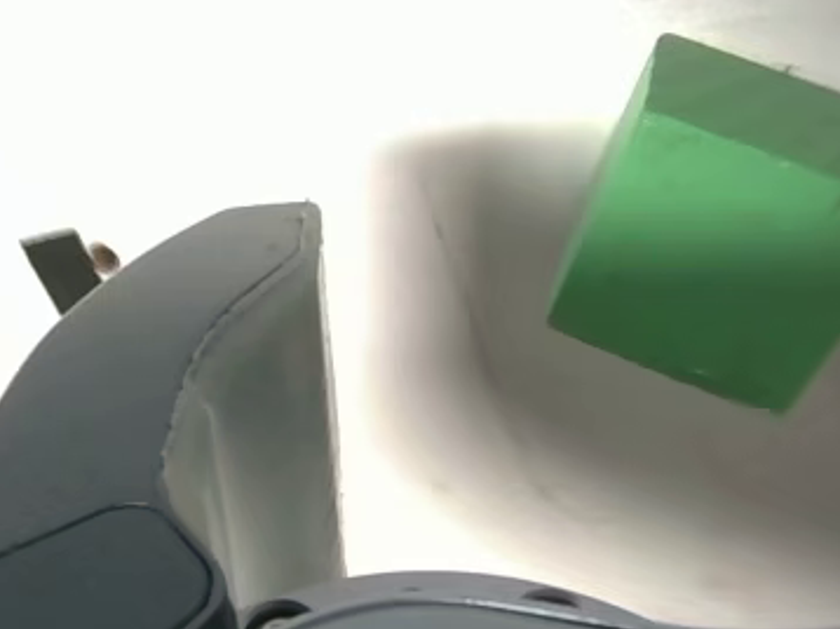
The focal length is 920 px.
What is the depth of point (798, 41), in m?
0.151
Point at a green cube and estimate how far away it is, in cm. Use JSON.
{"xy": [759, 203], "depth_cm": 12.7}
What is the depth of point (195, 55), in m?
0.193
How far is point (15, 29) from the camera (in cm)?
20.6
